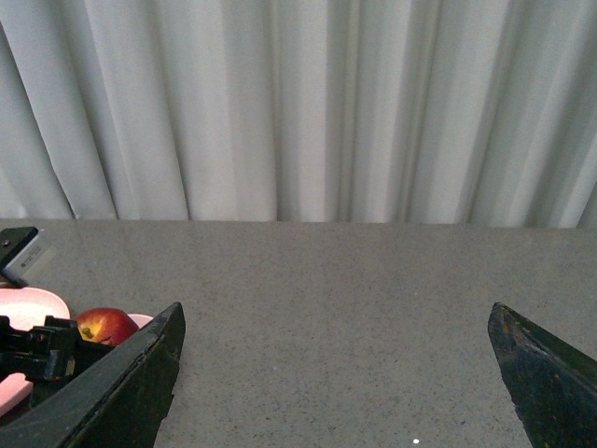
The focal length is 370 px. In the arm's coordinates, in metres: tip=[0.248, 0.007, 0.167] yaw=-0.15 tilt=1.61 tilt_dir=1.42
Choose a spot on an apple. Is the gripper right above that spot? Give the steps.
Apple: pixel (107, 325)
Spot straight below the gripper: below the image
Gap right in the image ~ -0.207 m
Gap up in the image ~ 0.203 m
Image right, in the arm's axes = (cos(yaw), sin(yaw)) = (cos(-0.15), sin(-0.15)) = (0.989, -0.149)
Image up, in the arm's axes = (-sin(yaw), cos(yaw)) = (0.149, 0.989)
Move = gap right * image right + gap up * image up = -0.207 * (0.989, -0.149) + 0.203 * (0.149, 0.989) = (-0.174, 0.232) m
Target = tip + move = (0.248, 0.007) + (-0.174, 0.232) = (0.074, 0.239) m
Distance to move = sqrt((-0.174)**2 + 0.232**2) = 0.290 m
Lined up (within 0.02 m)? 0.290 >= 0.02, so no
